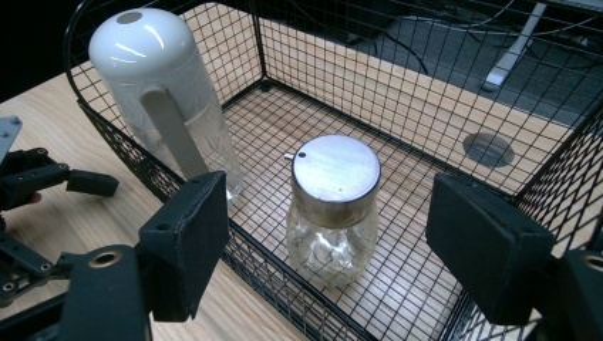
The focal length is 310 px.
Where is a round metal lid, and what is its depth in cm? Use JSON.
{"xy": [336, 161], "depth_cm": 17.6}
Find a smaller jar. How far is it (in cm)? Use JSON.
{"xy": [332, 215], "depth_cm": 16.7}
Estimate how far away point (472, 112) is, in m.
0.35
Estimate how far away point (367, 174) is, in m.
0.17
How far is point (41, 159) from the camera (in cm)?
27.4
